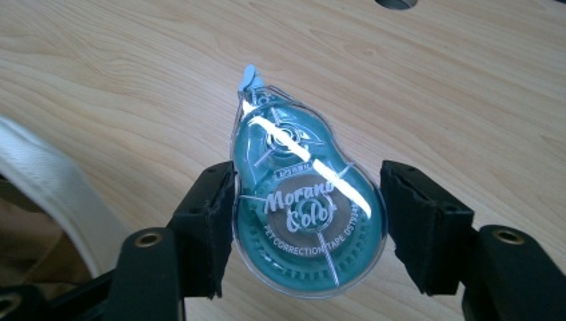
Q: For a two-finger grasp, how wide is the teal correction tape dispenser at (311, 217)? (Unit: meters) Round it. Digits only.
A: 0.04
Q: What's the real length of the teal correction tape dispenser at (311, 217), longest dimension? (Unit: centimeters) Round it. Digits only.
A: 6
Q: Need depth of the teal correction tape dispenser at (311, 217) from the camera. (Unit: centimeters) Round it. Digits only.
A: 8
